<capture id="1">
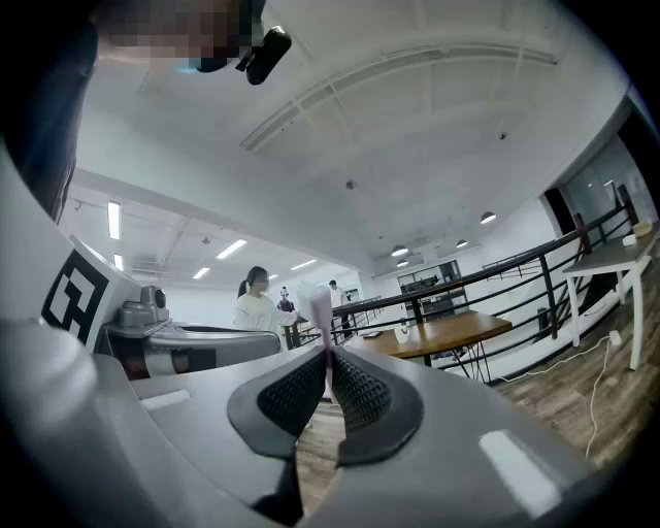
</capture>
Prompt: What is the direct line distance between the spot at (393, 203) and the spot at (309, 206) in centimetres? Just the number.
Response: 253

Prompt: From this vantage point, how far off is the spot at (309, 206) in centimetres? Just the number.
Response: 308

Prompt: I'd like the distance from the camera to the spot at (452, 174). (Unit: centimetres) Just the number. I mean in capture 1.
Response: 314

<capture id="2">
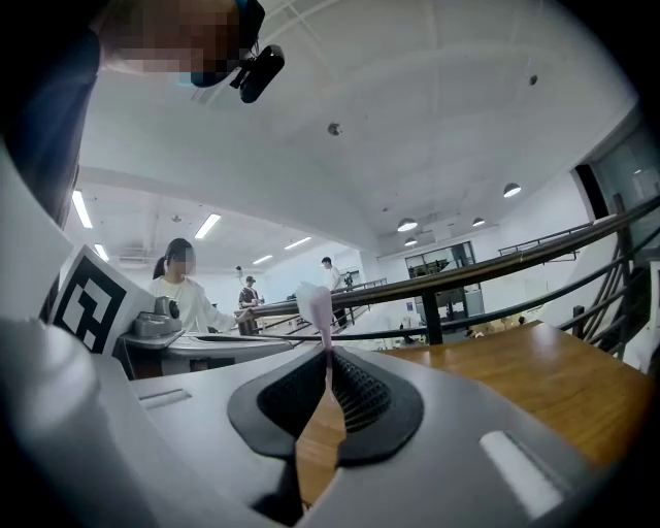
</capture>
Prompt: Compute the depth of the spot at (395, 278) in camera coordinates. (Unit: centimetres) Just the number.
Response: 669

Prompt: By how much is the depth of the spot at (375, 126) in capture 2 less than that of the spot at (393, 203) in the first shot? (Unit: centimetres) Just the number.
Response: 205

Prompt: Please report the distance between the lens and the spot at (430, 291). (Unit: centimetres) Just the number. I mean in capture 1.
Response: 120

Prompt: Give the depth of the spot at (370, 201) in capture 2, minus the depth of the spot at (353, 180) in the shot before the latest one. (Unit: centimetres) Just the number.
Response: 204

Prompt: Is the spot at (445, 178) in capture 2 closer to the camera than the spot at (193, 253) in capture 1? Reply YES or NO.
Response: YES

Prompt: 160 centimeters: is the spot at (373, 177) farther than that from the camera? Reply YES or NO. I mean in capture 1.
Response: YES

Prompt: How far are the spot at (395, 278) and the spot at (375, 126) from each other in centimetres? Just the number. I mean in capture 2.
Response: 591

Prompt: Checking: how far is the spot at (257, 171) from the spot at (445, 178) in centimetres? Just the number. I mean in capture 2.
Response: 480

